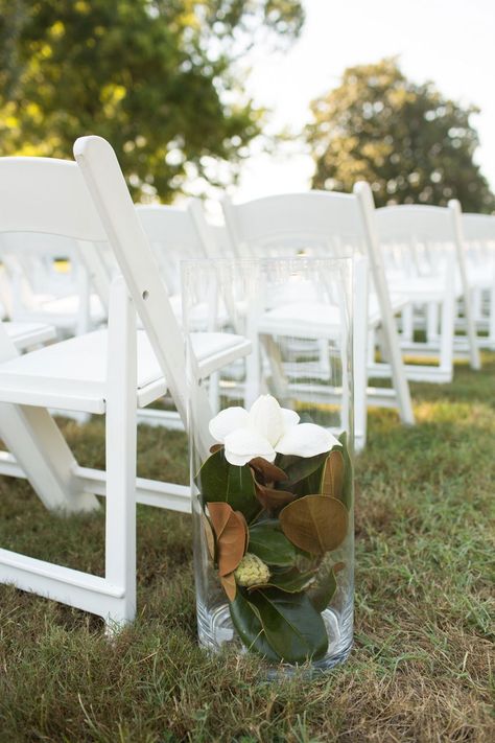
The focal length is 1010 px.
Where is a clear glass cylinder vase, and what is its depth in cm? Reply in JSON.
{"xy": [270, 455], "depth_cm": 156.2}
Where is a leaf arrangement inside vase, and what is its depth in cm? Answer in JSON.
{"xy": [277, 527], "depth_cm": 160.0}
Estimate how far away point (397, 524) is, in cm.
217.9
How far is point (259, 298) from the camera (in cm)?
176.8
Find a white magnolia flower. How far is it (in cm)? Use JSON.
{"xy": [267, 433], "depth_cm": 158.2}
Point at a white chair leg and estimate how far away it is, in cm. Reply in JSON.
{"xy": [121, 453], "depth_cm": 172.5}
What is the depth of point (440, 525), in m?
2.17
